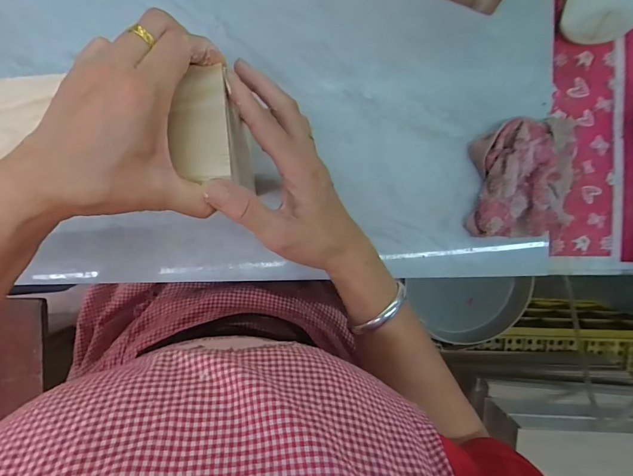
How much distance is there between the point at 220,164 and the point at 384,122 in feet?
0.624

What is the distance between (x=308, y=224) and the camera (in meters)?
0.261

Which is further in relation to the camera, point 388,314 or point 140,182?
point 388,314

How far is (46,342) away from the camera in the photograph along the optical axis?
61.9 cm

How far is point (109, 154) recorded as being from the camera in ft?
0.691

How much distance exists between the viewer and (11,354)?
630mm

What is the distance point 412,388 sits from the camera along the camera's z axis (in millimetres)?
290

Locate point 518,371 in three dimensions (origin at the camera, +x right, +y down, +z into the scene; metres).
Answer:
(0.386, 0.255, 0.704)

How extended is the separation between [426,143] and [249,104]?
0.196 m

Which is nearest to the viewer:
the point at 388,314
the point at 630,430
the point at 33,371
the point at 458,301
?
the point at 388,314

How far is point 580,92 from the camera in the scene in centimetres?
39.6

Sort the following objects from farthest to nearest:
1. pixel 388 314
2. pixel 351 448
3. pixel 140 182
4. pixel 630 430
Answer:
pixel 630 430 > pixel 388 314 > pixel 140 182 > pixel 351 448

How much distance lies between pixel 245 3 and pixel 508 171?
0.999 ft

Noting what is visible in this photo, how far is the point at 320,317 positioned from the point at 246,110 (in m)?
0.236

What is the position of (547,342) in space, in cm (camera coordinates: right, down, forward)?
(49.5, 22.4, 78.9)

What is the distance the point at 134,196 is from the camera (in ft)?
0.744

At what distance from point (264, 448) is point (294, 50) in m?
0.346

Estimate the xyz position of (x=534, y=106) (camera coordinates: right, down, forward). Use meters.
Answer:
(0.223, -0.134, 0.377)

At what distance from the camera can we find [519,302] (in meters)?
0.722

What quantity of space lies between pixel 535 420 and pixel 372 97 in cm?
55.5

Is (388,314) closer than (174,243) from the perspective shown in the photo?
Yes

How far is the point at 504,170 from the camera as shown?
14.01 inches

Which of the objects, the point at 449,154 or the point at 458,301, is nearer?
the point at 449,154
